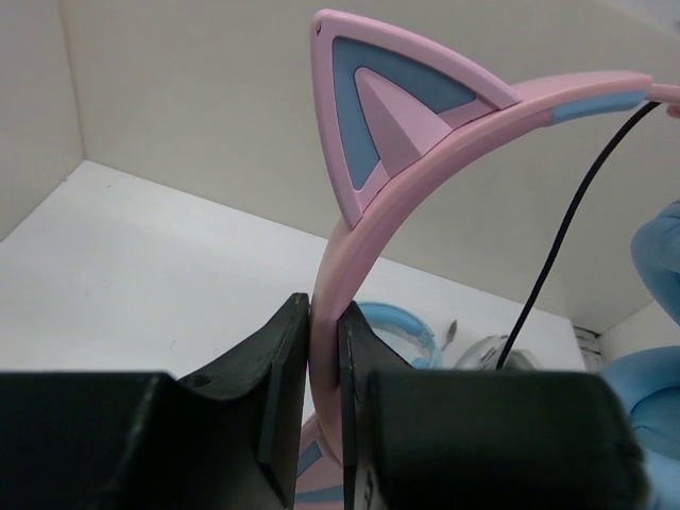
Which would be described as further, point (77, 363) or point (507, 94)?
point (77, 363)

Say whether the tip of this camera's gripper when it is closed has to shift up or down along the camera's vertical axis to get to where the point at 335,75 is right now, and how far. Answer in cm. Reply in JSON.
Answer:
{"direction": "up", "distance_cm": 6.3}

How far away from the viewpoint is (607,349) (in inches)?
37.55

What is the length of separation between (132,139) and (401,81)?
78.3 centimetres

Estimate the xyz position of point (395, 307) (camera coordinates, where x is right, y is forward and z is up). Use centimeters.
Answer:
(9.9, 74.6, -8.7)

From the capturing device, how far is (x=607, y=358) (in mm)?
943

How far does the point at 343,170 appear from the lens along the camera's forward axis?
11.3cm

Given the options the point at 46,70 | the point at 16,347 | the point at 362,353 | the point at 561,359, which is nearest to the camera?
the point at 362,353

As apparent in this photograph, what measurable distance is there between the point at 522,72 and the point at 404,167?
58.4 centimetres

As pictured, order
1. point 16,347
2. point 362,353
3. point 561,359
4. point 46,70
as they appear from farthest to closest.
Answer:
point 561,359, point 46,70, point 16,347, point 362,353

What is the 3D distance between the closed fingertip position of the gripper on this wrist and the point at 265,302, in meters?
0.588

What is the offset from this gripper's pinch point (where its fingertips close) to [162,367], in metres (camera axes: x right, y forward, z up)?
(-0.249, 0.445, -0.138)

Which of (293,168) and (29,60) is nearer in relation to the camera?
(29,60)

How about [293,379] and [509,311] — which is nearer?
[293,379]

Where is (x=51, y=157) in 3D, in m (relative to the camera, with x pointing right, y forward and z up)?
(-0.486, 0.696, 0.170)

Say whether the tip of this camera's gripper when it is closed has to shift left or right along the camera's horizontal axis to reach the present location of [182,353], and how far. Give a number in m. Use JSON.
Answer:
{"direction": "left", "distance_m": 0.228}

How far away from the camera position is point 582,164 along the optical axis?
2.242 ft

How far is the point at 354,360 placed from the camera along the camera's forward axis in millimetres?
89

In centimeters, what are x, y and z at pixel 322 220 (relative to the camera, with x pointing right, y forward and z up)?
(-3.5, 83.9, 7.7)

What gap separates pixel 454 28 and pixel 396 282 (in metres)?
0.469

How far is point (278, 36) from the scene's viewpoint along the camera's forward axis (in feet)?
1.979

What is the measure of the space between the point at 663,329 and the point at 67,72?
119.9 centimetres

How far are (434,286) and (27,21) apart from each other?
0.793 m

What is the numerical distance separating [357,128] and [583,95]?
0.059m

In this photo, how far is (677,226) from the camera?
144 millimetres

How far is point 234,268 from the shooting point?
2.454 feet

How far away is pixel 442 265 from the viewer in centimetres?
88.6
